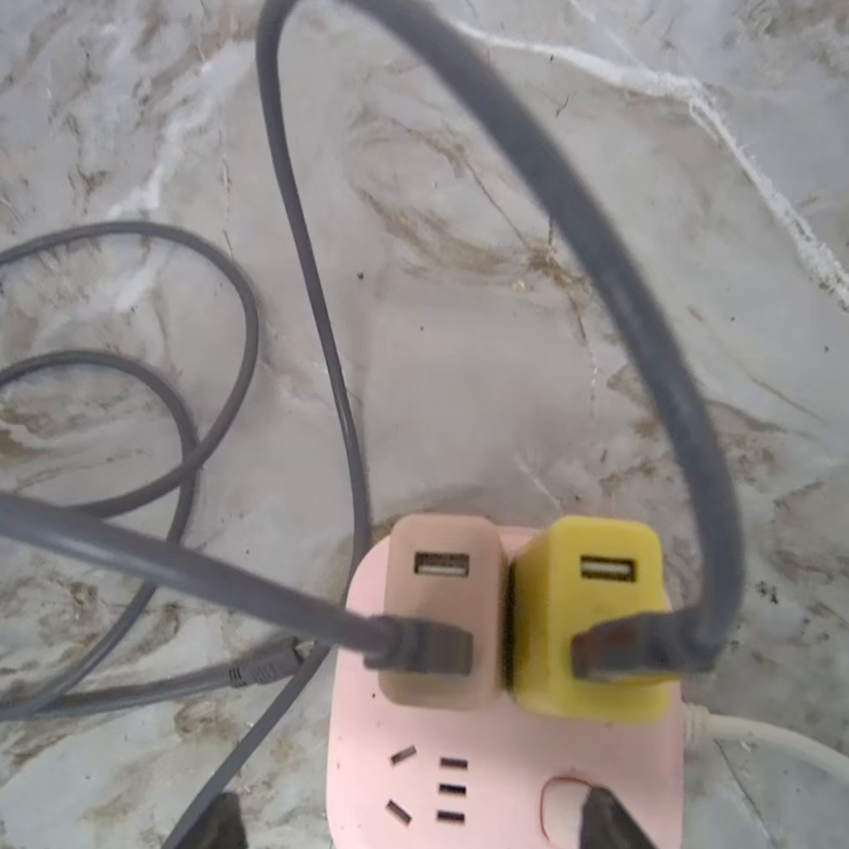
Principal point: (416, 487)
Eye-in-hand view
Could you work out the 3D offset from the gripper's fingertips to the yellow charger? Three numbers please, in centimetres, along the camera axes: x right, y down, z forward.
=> 3.7, -3.3, 3.4
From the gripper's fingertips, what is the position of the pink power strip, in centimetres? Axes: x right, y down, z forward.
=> 1.0, 2.7, 6.7
